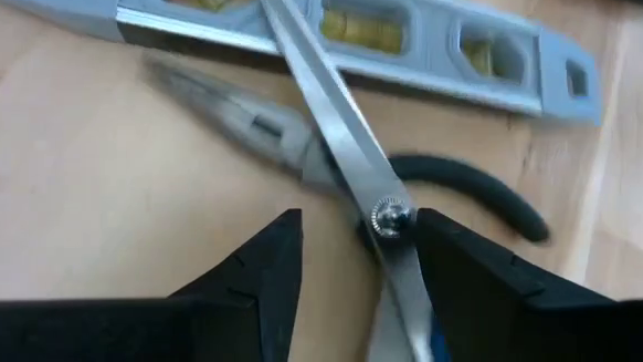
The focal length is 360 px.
Input: Which of the silver level seen at (440, 41) or the black-handled pliers seen at (246, 128) would a wiper moving downward from the image's top border reach sooner?
Output: the silver level
Input: If this photo were flipped left-to-right, would the black-handled pliers seen at (246, 128) appear to the right or left of the silver level seen at (440, 41)?
Output: right
Input: Sliding the camera sideways to centre the silver level seen at (440, 41), which way should it move, right or left?
Output: right
